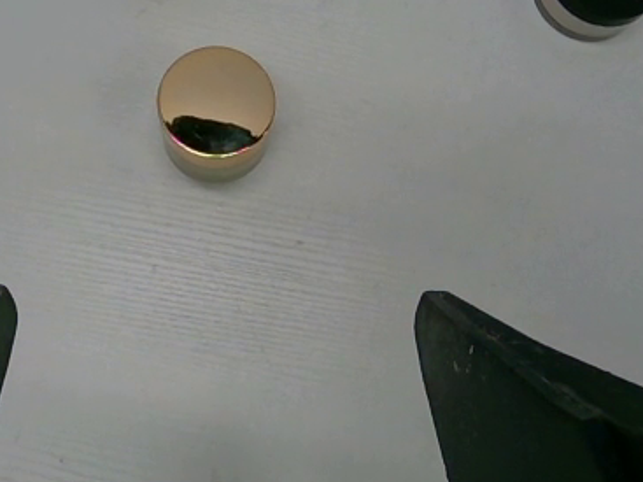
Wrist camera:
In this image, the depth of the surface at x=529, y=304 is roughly 14.2 inches.
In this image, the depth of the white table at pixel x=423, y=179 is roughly 14.4 inches.
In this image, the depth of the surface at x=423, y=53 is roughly 14.9 inches.
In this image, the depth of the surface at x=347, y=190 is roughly 14.1 inches.
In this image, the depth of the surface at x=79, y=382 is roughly 12.5 inches.
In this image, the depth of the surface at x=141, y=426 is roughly 12.6 inches.
